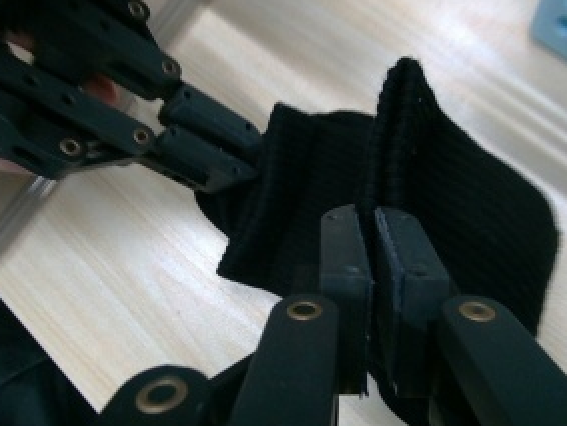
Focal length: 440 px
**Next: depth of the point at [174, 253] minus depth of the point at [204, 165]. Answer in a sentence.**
The point at [174, 253] is more remote from the camera than the point at [204, 165] by 4.4 cm.

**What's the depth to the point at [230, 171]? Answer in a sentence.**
The depth at the point at [230, 171] is 16.8 cm.

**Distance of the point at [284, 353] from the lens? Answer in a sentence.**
In this image, the depth of the point at [284, 353] is roughly 6.2 cm.

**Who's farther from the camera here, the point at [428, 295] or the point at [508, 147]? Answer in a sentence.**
Between the point at [428, 295] and the point at [508, 147], the greater distance from the camera belongs to the point at [508, 147].

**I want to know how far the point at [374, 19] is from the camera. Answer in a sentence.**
The point at [374, 19] sits 19.6 cm from the camera.

